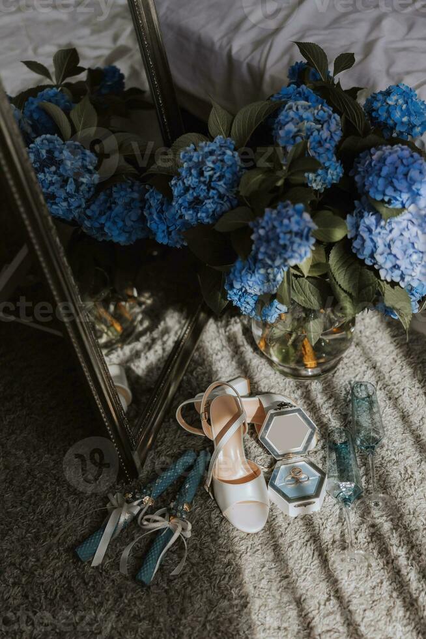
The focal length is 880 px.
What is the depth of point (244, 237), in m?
1.051
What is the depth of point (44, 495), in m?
1.259
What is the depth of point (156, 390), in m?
1.315
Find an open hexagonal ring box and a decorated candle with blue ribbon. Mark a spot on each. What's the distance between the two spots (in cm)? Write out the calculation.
Open hexagonal ring box: at (291, 465), depth: about 124.2 cm
Decorated candle with blue ribbon: at (174, 521), depth: about 120.0 cm
Offset across the image: about 17.8 cm
Depth offset = 124.2 - 120.0 = 4.2 cm
Distance = sqrt(offset across the image^2 + depth offset^2) = sqrt(17.8^2 + 4.2^2) = 18.3 cm
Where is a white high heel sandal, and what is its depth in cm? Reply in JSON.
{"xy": [231, 458], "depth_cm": 125.0}
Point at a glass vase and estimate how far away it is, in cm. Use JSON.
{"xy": [305, 341], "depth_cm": 130.6}
